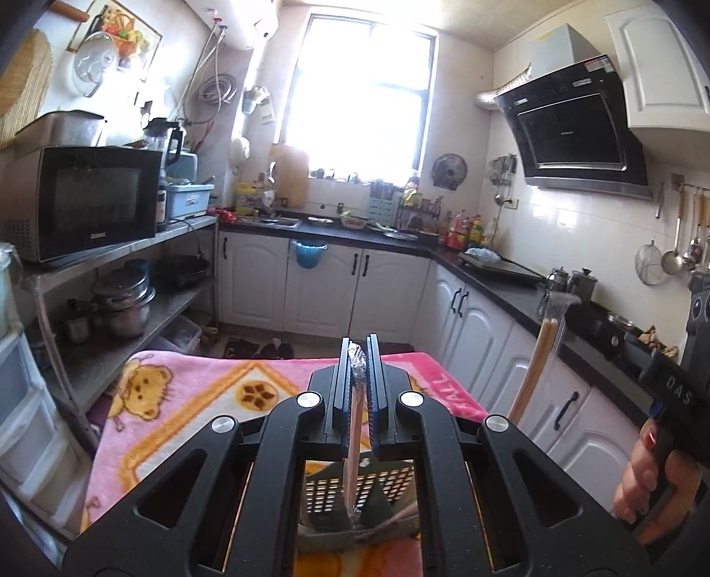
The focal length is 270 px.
Question: Which is closer: pixel (x=493, y=322), pixel (x=263, y=199)?
Answer: Pixel (x=493, y=322).

Question: Could you estimate how far pixel (x=405, y=279) is from the camera? I need it in feet.
Answer: 5.3 ft.

Question: How far is the pink bear-print blanket at pixel (x=177, y=399) from where the picture was taken? I need it in feet.
Answer: 1.4 ft.

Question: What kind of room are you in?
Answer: A kitchen

Question: distance camera pixel (x=451, y=327)
I need it in feet.
Answer: 4.2 ft.

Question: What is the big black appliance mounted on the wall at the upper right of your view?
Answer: It is a range hood.

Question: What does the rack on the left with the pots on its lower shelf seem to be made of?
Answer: Metal

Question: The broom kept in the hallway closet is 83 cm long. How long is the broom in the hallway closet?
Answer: The broom in the hallway closet is 83 cm long.

